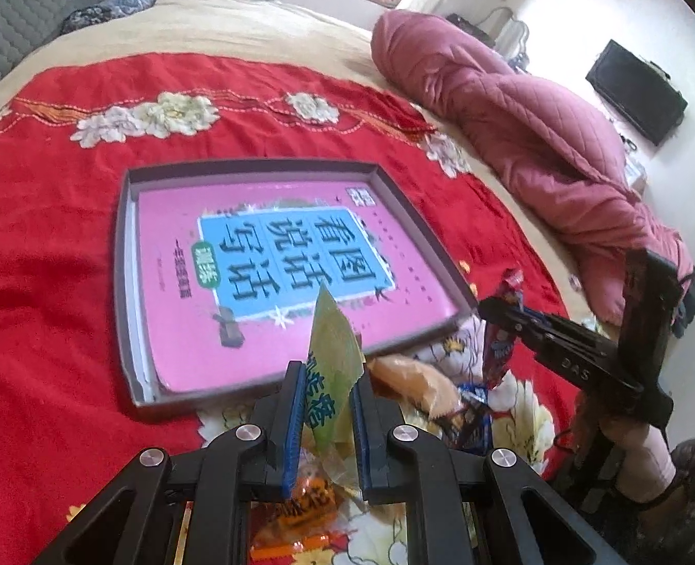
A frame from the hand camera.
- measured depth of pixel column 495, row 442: 24.1 cm
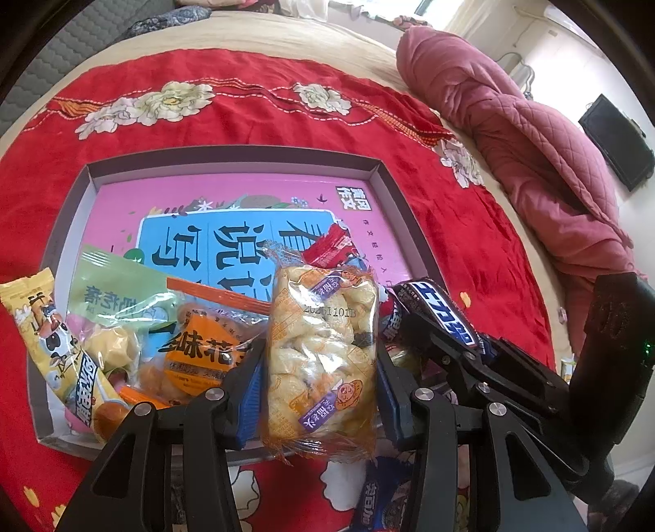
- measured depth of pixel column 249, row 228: 18.9 cm
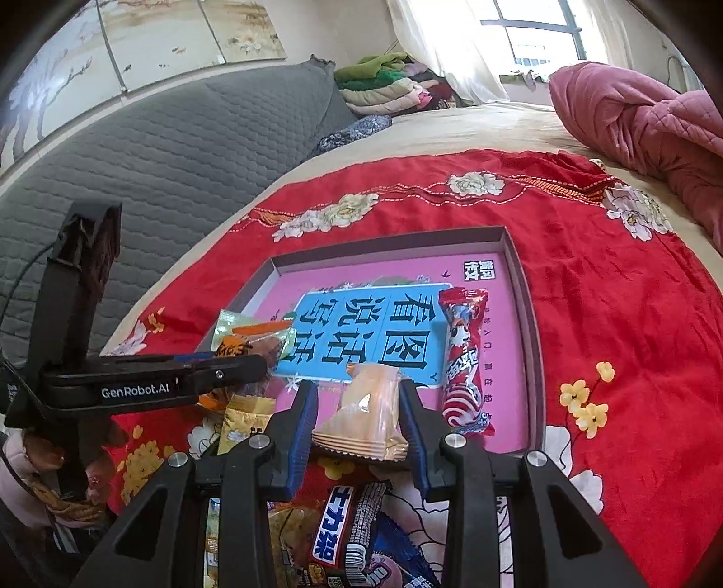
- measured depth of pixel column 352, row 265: 33.4 cm
